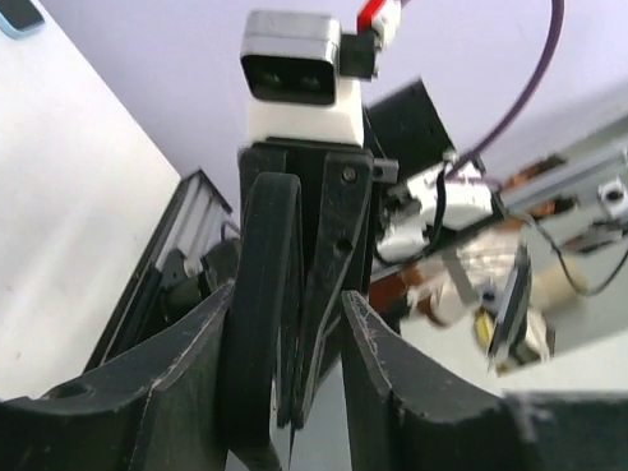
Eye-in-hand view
Q: What is the depth value of the spot at pixel (583, 180)? Tell me briefly.
A: 77.3cm, roughly.
Q: How far is the spot at pixel (415, 199) from where the picture was taken? Tell me briefly.
A: 41.8cm from the camera.
Q: Estimate the distance from the camera to the spot at pixel (508, 167). Tell me briefly.
A: Somewhere near 88.8cm.
